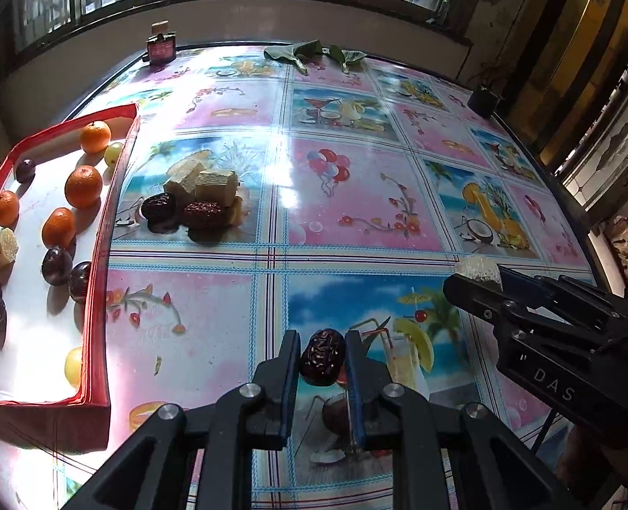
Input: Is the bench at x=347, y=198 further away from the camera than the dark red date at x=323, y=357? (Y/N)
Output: Y
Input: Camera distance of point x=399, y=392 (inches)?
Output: Around 2.9 inches.
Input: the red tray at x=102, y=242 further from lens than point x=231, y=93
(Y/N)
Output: N
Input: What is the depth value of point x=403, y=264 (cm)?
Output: Its depth is about 19.3 centimeters.
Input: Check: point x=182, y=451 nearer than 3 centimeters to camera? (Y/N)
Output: N
